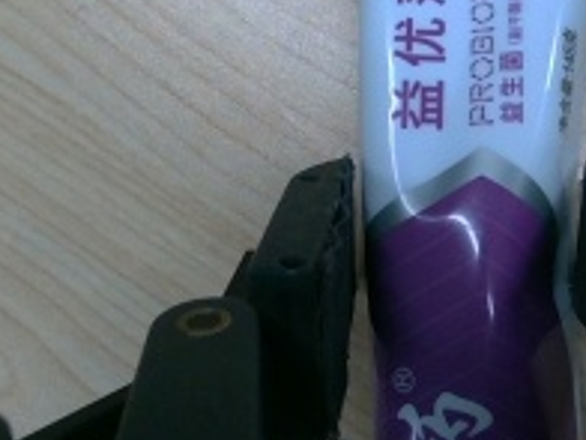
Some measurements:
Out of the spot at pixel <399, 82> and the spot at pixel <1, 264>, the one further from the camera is the spot at pixel <1, 264>.
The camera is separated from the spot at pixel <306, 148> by 4.6 in.
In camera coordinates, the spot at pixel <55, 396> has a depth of 4.9 in.
